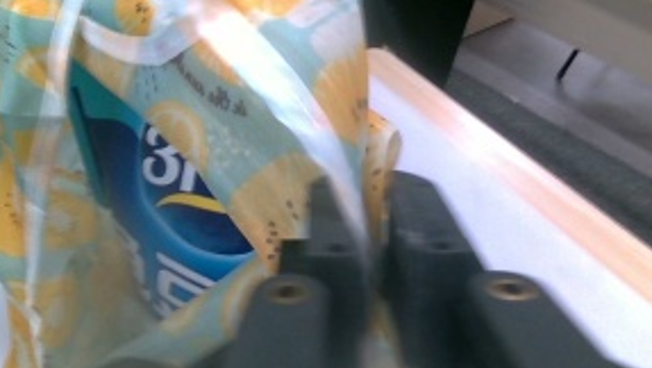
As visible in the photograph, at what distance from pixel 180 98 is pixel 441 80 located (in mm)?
1460

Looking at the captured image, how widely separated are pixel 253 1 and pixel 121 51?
3.3cm

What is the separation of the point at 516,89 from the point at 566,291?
1496 millimetres

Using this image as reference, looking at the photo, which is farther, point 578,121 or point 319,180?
point 578,121

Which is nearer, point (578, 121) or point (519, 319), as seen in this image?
point (519, 319)

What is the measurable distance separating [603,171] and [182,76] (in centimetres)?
158.4

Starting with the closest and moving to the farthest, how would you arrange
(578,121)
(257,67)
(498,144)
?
(257,67) < (498,144) < (578,121)

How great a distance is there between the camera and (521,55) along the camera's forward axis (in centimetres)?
188.4

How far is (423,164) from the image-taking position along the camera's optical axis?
481 mm

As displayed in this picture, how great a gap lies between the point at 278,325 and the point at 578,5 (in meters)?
1.624

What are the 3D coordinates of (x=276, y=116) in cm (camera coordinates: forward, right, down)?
(9.7, -1.0, -1.3)

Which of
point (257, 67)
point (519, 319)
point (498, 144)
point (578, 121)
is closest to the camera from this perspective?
point (519, 319)

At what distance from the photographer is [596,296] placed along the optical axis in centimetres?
37.9

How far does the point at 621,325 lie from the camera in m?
0.362

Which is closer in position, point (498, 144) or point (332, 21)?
point (332, 21)

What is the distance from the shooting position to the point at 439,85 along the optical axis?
1499 millimetres

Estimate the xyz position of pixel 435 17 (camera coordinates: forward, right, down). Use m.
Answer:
(1.317, 0.291, -0.447)

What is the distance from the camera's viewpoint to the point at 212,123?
10.5 centimetres

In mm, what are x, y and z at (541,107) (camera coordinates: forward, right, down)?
(1661, 726, -257)

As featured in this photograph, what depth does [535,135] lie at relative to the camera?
155.8 cm

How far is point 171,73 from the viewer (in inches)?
4.20

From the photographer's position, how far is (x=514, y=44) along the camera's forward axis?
76.48 inches

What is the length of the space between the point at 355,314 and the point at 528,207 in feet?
1.335
